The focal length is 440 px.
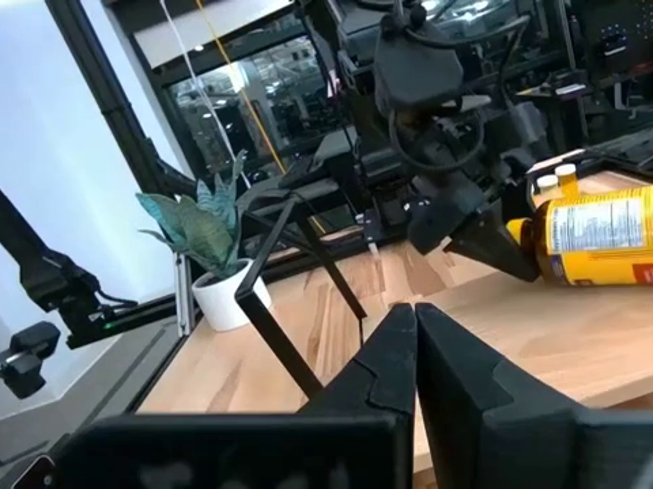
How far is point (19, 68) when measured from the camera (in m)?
2.70

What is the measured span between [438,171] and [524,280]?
12.4 cm

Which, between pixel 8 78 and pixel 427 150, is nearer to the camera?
pixel 427 150

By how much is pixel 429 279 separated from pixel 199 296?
333mm

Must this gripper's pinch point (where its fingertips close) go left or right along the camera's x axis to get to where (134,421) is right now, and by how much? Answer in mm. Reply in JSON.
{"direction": "left", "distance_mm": 39}

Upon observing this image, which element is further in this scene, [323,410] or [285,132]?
[285,132]

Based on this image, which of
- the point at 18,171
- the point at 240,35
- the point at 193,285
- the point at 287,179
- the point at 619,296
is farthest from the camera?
the point at 240,35

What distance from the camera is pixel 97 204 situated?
2.97m

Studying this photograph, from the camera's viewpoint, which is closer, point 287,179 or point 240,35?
point 287,179

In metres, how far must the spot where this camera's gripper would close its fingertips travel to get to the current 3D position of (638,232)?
0.27

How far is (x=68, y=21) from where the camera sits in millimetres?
689

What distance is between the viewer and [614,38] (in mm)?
1903

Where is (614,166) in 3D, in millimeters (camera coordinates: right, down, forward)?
(475, -130, 673)

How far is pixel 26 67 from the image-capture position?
2731mm

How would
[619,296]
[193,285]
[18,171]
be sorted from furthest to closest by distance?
[18,171]
[193,285]
[619,296]

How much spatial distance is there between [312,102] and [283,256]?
2.91 m

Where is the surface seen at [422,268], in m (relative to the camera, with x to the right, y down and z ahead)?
(0.136, 0.033, 0.606)

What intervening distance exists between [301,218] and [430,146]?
0.446 feet

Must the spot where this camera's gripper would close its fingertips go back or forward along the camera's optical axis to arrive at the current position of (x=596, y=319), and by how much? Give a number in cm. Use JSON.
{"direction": "forward", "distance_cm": 19.0}

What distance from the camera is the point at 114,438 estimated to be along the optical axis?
3.7 centimetres

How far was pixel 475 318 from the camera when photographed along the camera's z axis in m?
0.36

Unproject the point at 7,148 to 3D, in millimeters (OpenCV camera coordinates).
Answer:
(-1652, -502, 2500)

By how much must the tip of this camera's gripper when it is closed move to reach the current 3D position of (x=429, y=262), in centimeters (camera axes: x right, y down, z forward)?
(12.3, 0.8, 50.6)

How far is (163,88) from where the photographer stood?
368.8 centimetres

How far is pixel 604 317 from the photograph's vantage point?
294 millimetres

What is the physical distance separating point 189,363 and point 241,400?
16.4cm

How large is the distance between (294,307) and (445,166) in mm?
366
